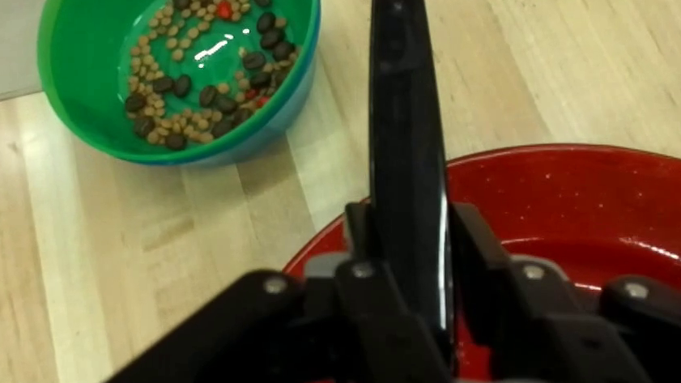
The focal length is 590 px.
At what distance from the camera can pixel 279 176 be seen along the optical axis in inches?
10.56

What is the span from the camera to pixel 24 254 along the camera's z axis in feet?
0.925

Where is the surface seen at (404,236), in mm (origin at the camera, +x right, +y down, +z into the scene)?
(16, 11, 154)

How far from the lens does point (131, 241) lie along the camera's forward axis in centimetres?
27.4

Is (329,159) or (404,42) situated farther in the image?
(329,159)

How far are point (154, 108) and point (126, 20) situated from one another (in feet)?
0.152

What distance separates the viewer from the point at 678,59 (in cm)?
24.9

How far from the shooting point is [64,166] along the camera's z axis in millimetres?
289

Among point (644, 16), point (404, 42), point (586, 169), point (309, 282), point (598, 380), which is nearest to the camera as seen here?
point (598, 380)

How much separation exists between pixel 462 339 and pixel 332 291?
0.119 meters

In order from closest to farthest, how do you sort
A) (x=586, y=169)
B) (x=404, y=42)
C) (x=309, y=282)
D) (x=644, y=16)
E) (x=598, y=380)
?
(x=598, y=380)
(x=309, y=282)
(x=404, y=42)
(x=586, y=169)
(x=644, y=16)

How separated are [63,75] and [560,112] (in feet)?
0.692

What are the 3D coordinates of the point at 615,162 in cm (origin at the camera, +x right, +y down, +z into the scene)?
(10.1, -1.1, 22.5)

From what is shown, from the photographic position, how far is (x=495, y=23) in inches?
10.49

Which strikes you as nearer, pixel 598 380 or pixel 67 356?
pixel 598 380

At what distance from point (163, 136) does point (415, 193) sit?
15.0 cm

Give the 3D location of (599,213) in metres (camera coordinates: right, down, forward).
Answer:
(0.097, 0.008, 0.230)

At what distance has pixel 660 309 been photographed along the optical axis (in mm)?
116

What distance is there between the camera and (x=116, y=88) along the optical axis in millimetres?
275

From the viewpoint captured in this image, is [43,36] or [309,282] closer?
[309,282]

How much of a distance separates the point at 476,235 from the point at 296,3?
154 mm

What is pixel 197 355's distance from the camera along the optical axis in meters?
0.096

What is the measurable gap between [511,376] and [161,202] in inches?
7.69
